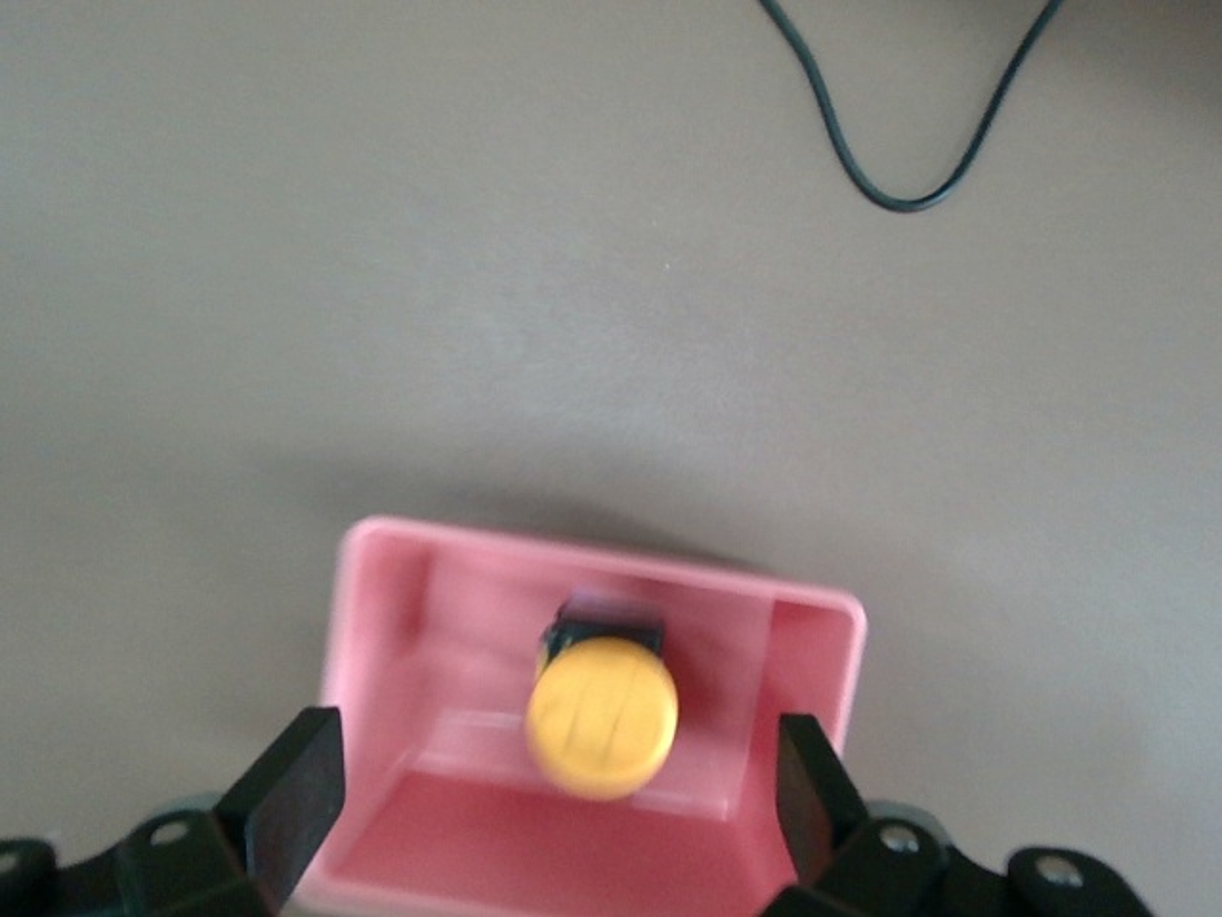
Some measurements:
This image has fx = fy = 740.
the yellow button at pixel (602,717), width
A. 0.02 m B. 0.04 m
B.
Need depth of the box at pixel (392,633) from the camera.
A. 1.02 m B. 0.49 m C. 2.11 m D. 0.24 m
D.
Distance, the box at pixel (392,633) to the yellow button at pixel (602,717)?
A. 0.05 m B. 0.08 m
B.
